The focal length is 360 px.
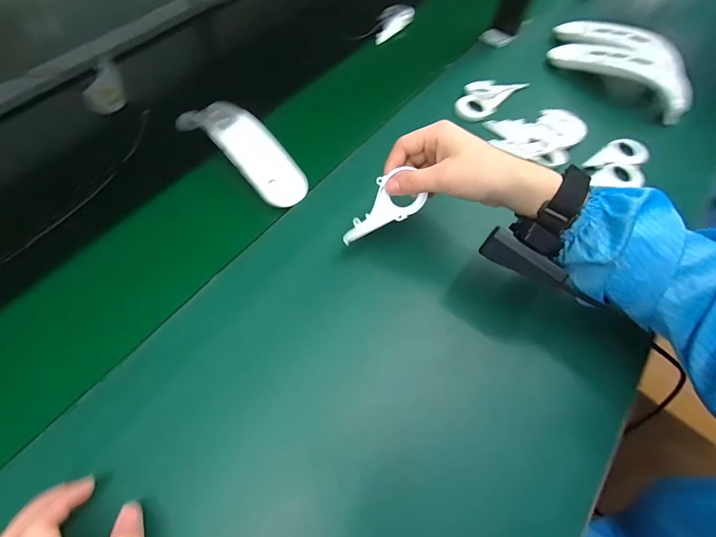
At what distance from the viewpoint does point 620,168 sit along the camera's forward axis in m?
0.476

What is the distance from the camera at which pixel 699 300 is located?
281mm

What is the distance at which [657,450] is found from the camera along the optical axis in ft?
1.617

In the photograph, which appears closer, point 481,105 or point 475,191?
point 475,191

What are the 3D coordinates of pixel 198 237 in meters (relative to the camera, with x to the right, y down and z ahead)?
(-0.207, -0.040, 0.463)

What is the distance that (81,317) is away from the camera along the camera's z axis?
37.3cm

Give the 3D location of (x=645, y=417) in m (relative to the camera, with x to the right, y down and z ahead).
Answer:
(0.386, 0.200, 0.503)

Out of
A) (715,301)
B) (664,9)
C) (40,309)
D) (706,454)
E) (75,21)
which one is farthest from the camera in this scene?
(75,21)

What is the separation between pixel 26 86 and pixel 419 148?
560 millimetres

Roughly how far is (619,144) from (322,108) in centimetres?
61.0

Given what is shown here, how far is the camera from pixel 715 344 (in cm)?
27.7

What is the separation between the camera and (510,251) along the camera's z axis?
318mm

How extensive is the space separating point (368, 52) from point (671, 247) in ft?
2.339

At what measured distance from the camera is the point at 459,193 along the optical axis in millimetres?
322

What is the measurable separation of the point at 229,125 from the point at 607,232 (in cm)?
40.0

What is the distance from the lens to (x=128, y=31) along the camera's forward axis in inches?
22.12

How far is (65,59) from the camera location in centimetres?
52.0

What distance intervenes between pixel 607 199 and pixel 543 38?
47.6cm

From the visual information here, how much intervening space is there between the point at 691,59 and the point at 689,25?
56 millimetres

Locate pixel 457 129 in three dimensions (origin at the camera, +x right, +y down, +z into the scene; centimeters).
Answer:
(8.6, -12.0, 31.6)

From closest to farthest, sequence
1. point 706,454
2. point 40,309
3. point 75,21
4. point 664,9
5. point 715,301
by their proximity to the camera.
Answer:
point 715,301, point 40,309, point 706,454, point 664,9, point 75,21

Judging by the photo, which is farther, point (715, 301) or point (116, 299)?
point (116, 299)

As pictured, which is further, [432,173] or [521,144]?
[521,144]
